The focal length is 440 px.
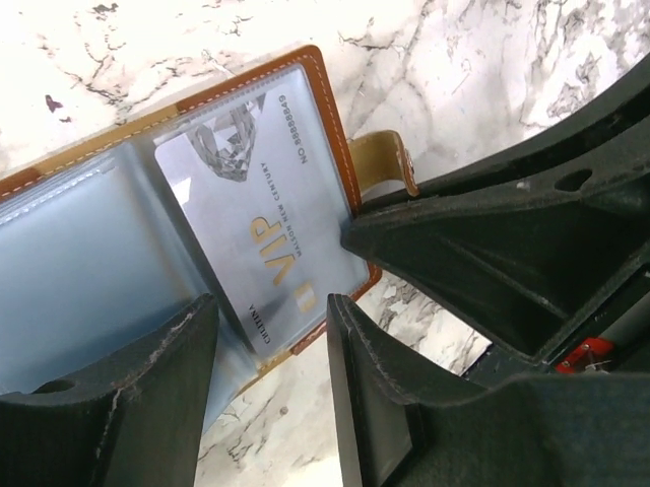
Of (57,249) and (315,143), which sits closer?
(57,249)

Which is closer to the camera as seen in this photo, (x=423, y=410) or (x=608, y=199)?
(x=423, y=410)

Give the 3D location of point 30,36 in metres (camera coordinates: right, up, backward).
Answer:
(-0.077, 0.054, -0.109)

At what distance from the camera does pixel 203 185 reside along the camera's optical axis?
13.7cm

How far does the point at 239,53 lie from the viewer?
14.7 centimetres

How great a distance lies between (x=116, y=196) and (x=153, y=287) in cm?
3.0

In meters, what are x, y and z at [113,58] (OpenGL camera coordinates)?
(-0.061, 0.053, -0.123)

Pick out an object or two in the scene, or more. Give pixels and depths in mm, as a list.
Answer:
- grey VIP credit card (265, 203): 152 mm

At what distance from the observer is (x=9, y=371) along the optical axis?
11.2cm

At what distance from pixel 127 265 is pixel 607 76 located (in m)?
0.347

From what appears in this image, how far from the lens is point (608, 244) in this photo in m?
0.130

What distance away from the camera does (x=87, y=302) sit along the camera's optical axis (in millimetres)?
122

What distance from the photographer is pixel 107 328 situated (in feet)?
0.413

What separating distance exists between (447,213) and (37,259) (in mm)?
123

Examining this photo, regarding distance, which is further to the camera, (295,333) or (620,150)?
(295,333)

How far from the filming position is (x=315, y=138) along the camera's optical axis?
0.161 meters

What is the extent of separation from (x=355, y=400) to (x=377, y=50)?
0.145 m

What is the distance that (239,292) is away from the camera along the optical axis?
0.150 metres
